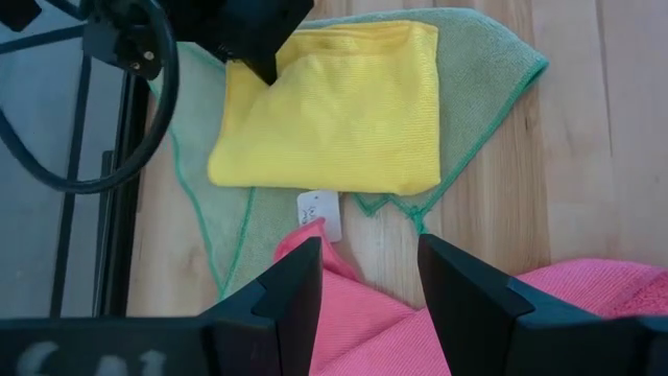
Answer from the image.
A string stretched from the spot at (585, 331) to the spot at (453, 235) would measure 235 mm.
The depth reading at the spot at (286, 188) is 316 mm.
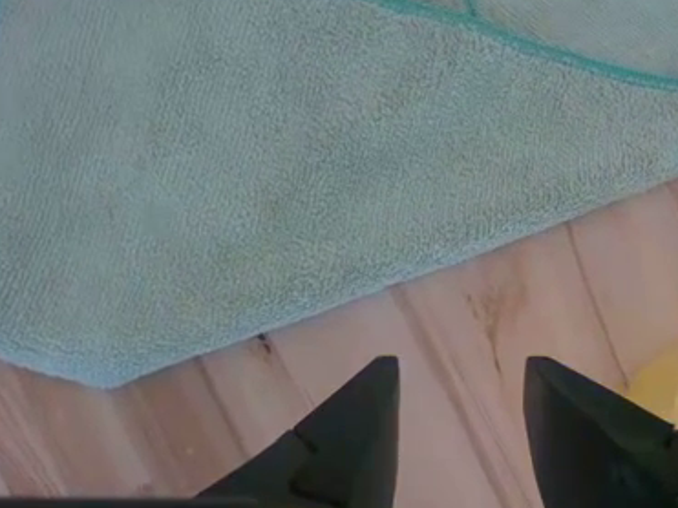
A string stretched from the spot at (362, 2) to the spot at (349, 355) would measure 137 mm.
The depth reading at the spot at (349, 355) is 231 mm.
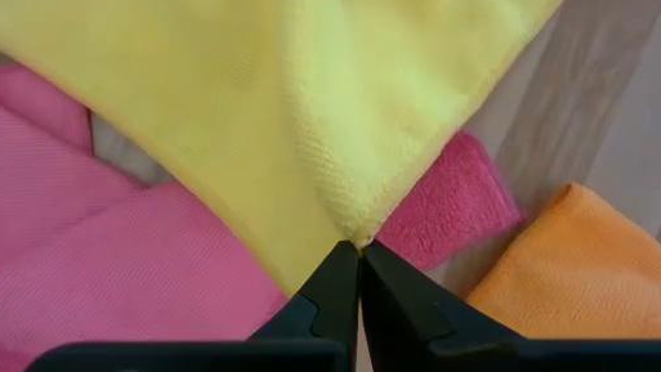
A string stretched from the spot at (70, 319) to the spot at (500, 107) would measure 240 mm.
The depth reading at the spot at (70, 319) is 196 mm.
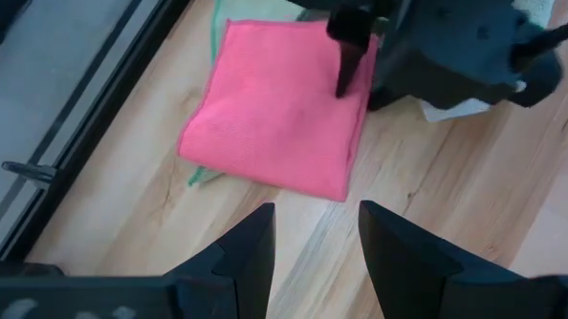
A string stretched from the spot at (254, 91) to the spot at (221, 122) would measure 42 mm.
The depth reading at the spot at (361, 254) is 243 mm.
